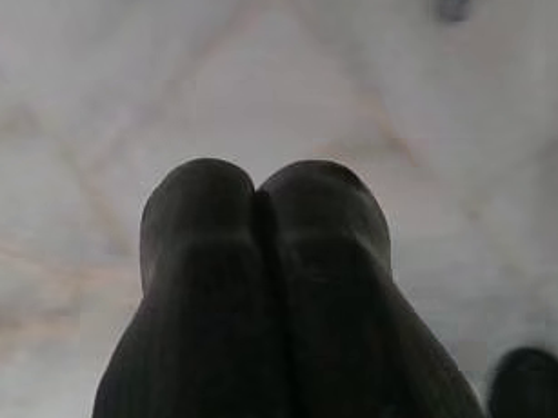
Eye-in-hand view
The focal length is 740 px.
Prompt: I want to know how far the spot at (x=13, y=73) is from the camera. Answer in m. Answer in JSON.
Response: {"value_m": 0.629}

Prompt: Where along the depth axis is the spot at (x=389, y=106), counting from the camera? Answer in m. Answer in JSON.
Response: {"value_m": 0.606}

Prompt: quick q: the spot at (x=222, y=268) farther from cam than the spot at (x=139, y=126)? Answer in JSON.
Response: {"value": false}

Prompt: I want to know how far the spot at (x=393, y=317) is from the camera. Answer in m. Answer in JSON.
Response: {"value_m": 0.066}

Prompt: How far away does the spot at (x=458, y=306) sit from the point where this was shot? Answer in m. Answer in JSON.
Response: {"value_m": 0.599}

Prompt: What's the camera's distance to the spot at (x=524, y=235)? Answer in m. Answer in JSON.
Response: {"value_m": 0.602}

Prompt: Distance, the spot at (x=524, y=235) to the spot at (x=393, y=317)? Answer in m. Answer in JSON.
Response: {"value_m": 0.565}

